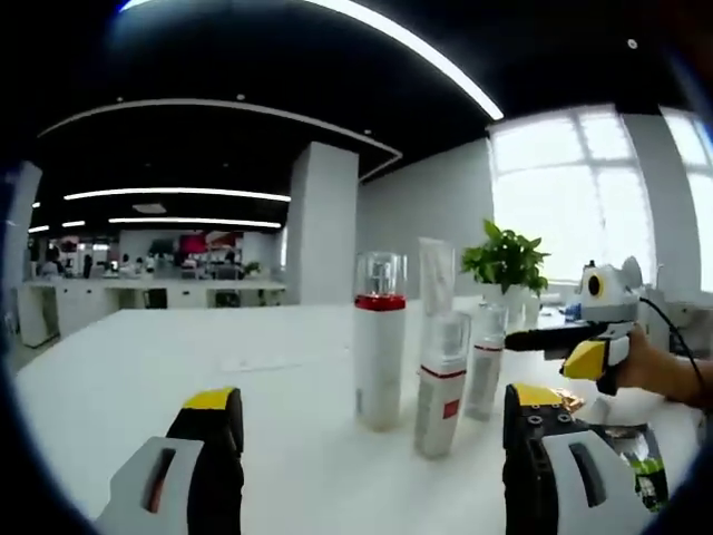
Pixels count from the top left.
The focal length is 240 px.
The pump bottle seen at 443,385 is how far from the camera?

15cm.

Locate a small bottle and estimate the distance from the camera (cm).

486,363, 20cm

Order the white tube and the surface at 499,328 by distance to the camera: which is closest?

The surface at 499,328.

